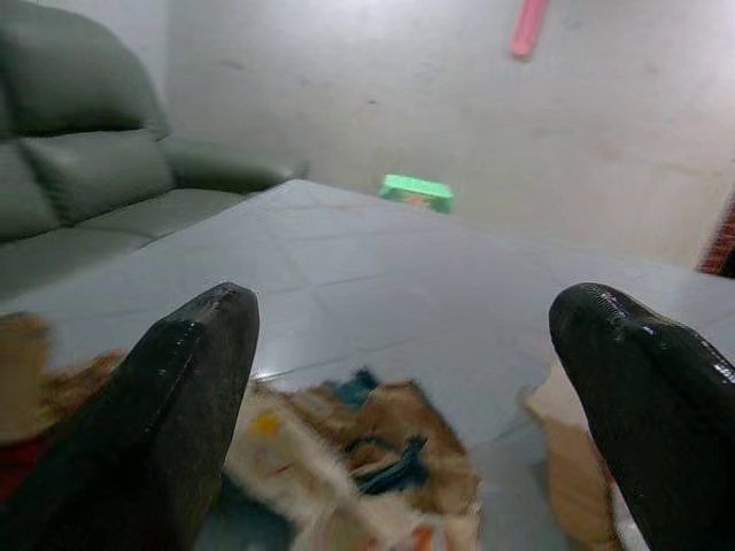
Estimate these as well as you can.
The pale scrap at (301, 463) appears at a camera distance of 15.3 cm.
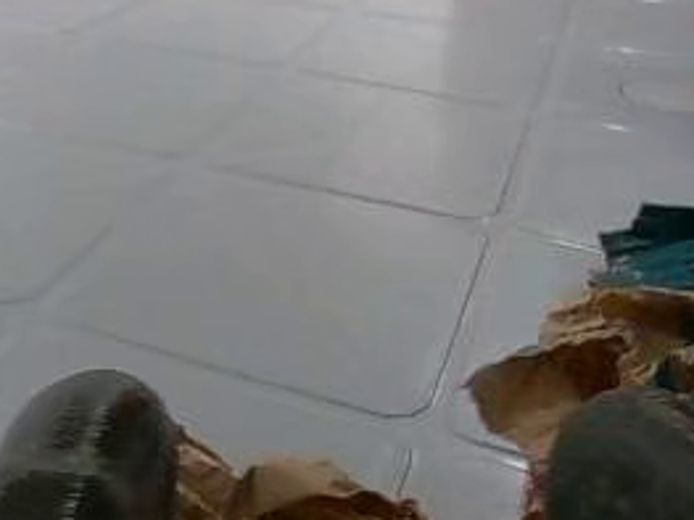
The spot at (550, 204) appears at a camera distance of 37.6 cm.
